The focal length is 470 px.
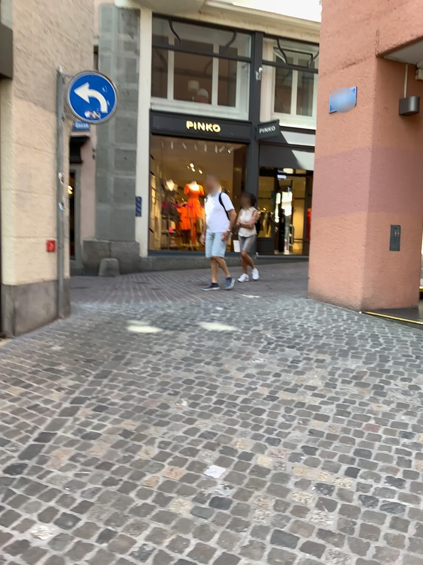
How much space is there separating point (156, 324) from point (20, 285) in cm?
141

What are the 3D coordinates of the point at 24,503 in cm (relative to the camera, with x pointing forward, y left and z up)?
(219, 87, -103)

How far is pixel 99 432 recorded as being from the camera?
279cm

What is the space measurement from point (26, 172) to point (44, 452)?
3147 millimetres

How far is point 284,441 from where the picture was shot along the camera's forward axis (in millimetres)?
2643

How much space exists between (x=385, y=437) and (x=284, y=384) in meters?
0.91

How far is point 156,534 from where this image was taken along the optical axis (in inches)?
77.1

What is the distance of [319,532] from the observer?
1.94 metres

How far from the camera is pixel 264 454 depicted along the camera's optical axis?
8.25 feet

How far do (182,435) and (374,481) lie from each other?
1065 mm

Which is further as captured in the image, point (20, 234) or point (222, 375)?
point (20, 234)

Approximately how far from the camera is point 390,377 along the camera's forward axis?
11.4 feet

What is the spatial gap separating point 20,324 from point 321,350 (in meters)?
2.94

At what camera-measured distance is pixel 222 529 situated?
1970 mm

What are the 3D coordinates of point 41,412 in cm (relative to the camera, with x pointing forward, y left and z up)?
(305, 110, -85)

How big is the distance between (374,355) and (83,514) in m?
2.71

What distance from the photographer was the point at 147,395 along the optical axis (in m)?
3.30

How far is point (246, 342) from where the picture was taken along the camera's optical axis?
4.39 m

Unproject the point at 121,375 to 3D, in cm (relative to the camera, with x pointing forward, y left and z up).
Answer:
(366, 71, -73)
